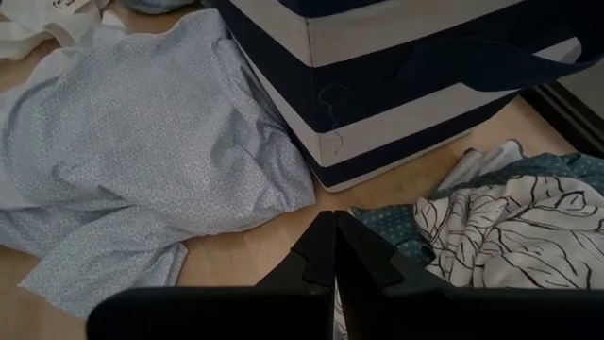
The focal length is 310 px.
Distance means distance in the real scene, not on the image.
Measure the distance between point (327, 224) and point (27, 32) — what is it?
22.74 inches

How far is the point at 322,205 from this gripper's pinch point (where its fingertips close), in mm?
236

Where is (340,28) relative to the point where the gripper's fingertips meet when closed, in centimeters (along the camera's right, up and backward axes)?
(0.3, 7.3, -0.7)

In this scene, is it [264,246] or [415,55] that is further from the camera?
[264,246]

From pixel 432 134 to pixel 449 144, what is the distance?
103 millimetres

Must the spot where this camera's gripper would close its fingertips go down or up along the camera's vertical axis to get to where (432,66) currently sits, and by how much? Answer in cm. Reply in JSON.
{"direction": "up", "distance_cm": 7.5}

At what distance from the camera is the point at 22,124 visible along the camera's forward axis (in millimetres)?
295

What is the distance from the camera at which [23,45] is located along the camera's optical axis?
44.3cm

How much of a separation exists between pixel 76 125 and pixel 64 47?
179 millimetres

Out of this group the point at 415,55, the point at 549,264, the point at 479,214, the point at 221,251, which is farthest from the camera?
the point at 221,251

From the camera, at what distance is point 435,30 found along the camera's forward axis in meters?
0.137

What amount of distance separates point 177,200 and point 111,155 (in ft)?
0.257

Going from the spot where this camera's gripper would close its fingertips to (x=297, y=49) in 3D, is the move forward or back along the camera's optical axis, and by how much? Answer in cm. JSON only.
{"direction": "forward", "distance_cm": 2.2}

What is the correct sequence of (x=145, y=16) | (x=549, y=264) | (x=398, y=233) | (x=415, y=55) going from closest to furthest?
(x=415, y=55)
(x=549, y=264)
(x=398, y=233)
(x=145, y=16)

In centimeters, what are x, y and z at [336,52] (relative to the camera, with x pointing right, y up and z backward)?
(1.4, 5.0, -12.8)

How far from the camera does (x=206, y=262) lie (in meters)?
0.320

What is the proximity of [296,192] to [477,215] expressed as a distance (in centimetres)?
16.3

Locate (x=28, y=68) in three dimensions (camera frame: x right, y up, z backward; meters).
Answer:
(-0.412, 0.155, -0.453)

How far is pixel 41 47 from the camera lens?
467 millimetres

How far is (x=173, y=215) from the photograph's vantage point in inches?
10.93

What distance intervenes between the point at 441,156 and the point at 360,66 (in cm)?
26.2

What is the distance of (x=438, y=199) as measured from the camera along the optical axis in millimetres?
253

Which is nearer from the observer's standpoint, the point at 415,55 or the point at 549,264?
the point at 415,55

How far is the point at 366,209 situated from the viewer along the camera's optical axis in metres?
0.318

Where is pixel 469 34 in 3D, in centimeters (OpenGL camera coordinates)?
(8.1, 6.7, -14.8)

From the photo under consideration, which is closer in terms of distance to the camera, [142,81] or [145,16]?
[142,81]

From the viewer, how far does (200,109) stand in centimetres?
33.9
